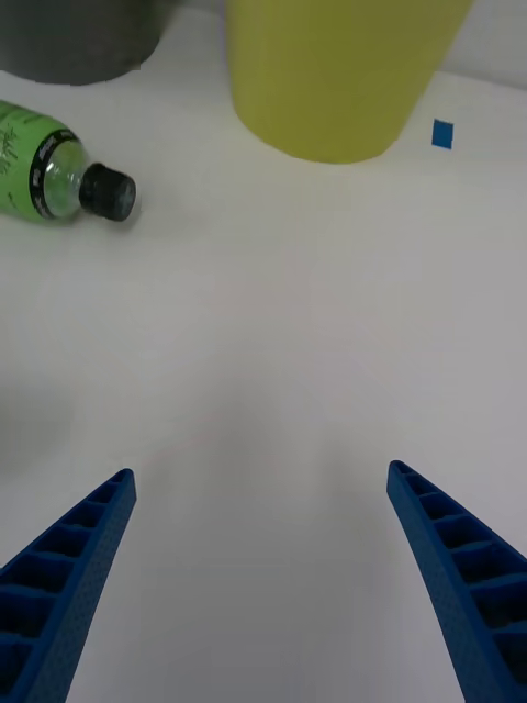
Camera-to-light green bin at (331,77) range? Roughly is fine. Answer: That's 29 cm.
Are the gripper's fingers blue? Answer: Yes, they are blue.
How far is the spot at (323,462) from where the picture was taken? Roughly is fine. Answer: It's roughly 24 cm from the lens.
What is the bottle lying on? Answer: The bottle is lying on a white surface.
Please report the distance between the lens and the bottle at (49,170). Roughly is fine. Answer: It's roughly 25 cm from the lens.
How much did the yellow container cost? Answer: I can't tell what the yellow container cost from the photo.
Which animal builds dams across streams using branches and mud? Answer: The beaver.
